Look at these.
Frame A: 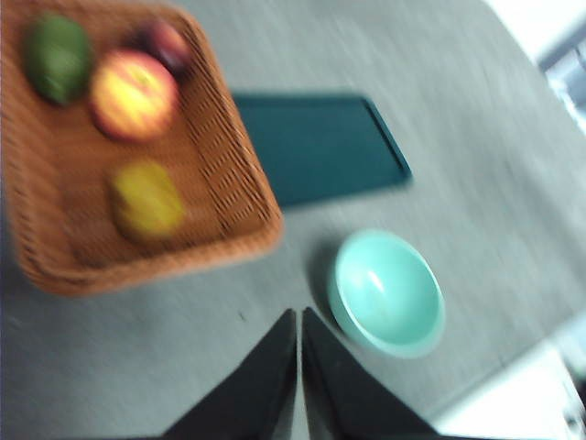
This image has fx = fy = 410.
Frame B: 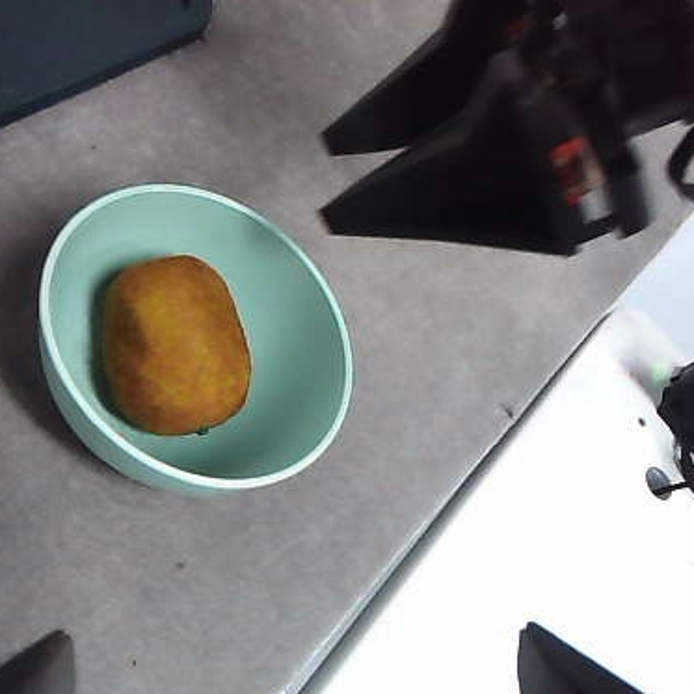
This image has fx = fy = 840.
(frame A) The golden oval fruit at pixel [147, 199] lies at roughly 32.9 cm from the camera.
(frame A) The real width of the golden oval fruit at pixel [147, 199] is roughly 5.1 cm.
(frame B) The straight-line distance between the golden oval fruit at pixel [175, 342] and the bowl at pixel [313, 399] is 6.2 cm.
